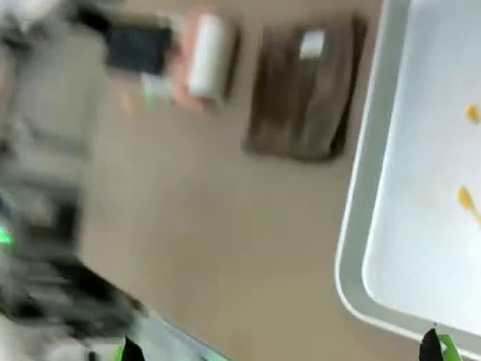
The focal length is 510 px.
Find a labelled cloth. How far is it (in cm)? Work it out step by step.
Pixel: (308, 62)
Opposite edges: (291, 158), (315, 21)
Size in the image = √((315 − 291)² + (158 − 21)²) = 139 px
True size ≈ 16.6 cm
Distance = focal length × true size ÷ size in the image = 510 × 16.6 ÷ 139 = 60.9 cm
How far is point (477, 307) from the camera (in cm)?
39.9
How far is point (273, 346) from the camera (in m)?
0.584
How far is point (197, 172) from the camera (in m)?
0.749
